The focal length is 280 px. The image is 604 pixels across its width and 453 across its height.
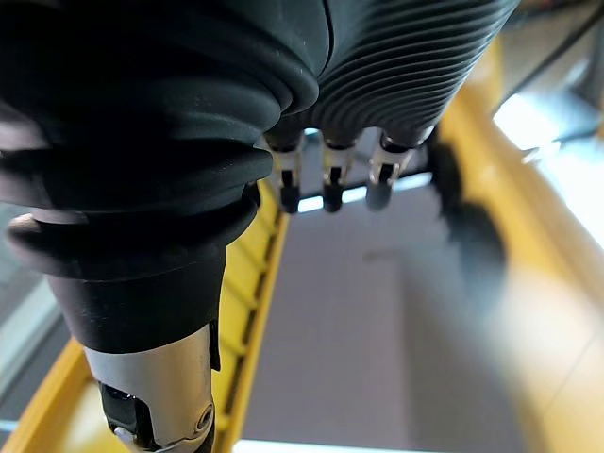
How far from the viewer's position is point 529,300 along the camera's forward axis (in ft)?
0.851

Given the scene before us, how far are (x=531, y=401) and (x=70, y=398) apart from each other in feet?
1.067

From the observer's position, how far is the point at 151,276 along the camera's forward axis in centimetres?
6.5

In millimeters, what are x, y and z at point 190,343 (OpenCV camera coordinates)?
(-30, 29, 81)

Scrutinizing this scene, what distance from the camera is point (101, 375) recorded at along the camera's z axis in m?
0.081

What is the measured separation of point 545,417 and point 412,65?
284 mm

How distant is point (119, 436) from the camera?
0.296ft

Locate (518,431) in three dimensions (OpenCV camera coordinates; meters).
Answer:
(0.193, 0.167, 0.246)

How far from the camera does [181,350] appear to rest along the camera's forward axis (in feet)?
0.262

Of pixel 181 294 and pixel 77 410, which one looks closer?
pixel 181 294

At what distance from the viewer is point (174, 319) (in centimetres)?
7.4

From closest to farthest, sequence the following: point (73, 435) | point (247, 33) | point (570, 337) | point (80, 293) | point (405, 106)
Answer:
point (247, 33) → point (80, 293) → point (405, 106) → point (73, 435) → point (570, 337)

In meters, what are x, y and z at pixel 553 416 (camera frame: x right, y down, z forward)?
(0.193, 0.133, 0.211)

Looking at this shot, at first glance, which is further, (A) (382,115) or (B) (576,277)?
(B) (576,277)

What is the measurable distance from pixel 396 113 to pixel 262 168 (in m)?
0.058

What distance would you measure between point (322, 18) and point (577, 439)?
0.292 meters

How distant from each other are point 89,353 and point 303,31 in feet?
0.304

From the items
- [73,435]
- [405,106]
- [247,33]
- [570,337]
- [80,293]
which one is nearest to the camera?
[247,33]

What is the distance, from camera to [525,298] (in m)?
0.264

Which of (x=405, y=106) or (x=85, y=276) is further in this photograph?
(x=405, y=106)

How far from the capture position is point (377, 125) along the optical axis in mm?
111

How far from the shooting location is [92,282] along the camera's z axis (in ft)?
0.209
